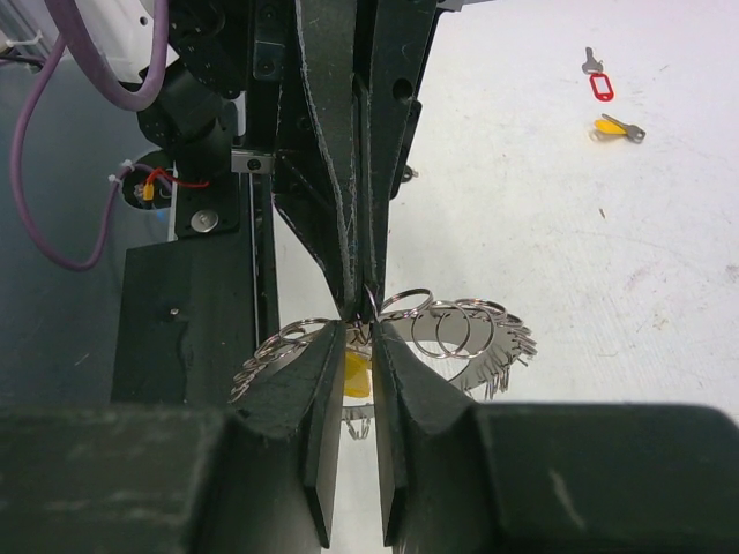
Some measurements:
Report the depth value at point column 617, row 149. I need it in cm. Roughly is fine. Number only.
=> 51
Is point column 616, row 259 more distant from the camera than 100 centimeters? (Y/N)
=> N.
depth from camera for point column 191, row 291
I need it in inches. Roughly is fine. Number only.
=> 18
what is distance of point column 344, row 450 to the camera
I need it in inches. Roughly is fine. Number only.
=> 15
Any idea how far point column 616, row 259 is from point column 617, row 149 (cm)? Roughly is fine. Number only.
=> 15
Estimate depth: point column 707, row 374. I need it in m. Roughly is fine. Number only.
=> 0.39
